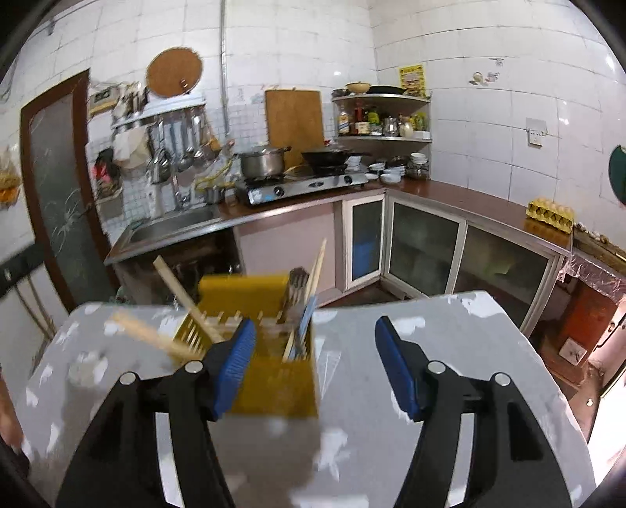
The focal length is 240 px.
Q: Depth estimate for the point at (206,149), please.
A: Around 1.22 m
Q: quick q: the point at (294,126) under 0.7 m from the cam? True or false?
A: False
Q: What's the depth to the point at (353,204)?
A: Around 1.30 m
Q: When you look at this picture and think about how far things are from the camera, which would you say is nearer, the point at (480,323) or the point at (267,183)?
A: The point at (480,323)
